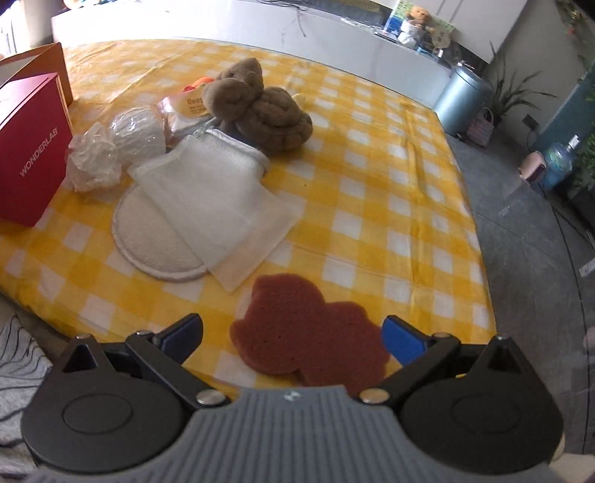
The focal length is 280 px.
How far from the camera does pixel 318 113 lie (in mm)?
379

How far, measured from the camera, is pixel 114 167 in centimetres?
22.5

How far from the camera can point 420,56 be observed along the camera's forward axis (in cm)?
121.1

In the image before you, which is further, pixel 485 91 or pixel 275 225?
pixel 485 91

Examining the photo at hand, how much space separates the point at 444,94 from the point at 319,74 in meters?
1.29

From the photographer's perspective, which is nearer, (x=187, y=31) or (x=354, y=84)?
(x=354, y=84)

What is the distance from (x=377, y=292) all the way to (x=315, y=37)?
1.62 metres

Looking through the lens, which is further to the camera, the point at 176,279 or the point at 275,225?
the point at 275,225

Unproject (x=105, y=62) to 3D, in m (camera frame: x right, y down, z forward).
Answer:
(-0.376, -0.377, 0.364)

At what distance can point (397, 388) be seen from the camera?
0.06m

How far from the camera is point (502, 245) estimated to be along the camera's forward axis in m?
1.01

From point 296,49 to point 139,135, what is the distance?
156.6 centimetres

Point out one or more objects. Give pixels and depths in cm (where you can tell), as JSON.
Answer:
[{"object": "pink box", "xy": [30, 149]}, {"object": "brown plush toy", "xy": [257, 108], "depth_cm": 25.9}, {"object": "white bath mitt", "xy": [193, 212], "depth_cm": 23.1}, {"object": "brown sponge", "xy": [301, 334], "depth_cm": 18.6}]

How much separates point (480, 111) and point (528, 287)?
1.08 m

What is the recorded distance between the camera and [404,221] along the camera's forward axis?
12.10 inches

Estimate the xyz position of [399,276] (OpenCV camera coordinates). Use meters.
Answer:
(0.108, 0.026, 0.269)

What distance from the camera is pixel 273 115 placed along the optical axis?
10.36 inches

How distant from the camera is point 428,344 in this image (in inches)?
3.53
